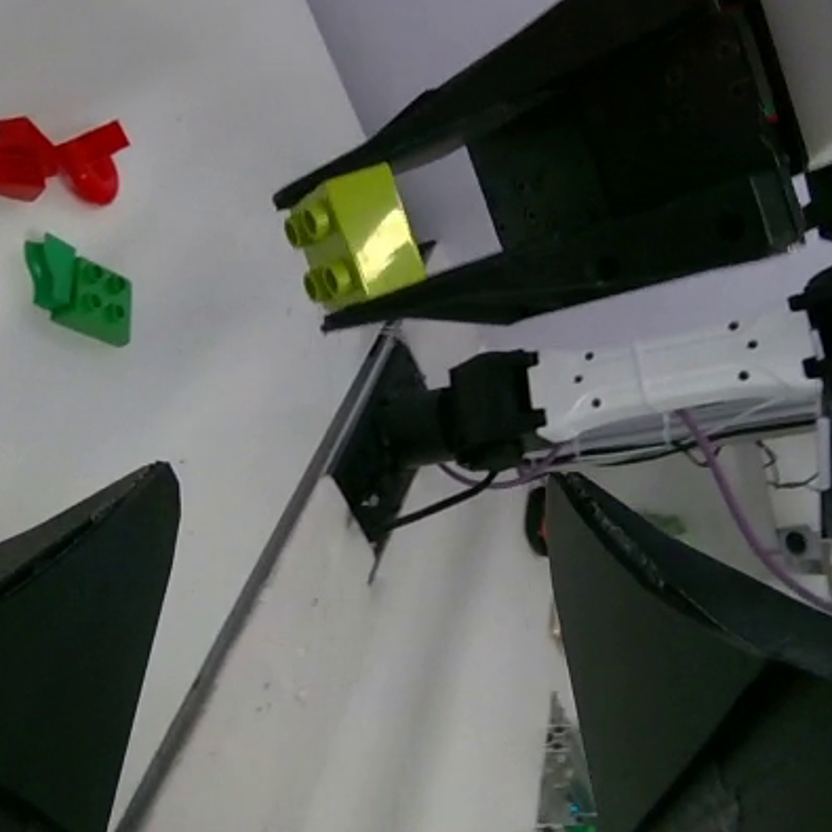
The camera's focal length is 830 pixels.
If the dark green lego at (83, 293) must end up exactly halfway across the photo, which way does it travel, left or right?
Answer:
right
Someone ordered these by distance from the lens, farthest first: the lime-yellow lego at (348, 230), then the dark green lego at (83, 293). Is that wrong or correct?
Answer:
wrong
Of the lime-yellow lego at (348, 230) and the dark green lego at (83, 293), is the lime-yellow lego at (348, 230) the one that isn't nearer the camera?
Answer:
no
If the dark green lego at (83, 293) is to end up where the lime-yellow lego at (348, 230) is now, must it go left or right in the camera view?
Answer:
right
